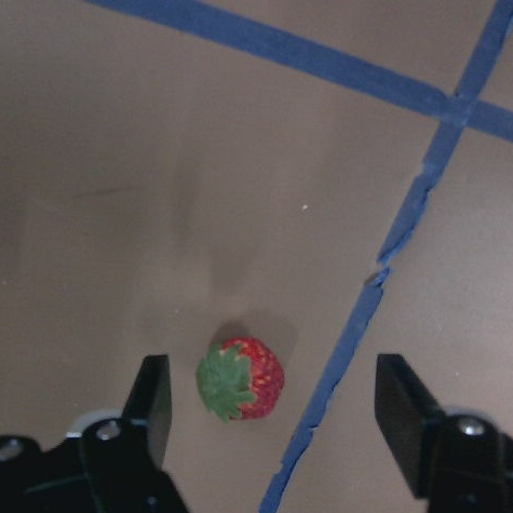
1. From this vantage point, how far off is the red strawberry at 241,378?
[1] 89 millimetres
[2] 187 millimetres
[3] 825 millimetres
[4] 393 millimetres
2
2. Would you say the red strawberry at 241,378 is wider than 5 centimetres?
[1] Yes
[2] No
2
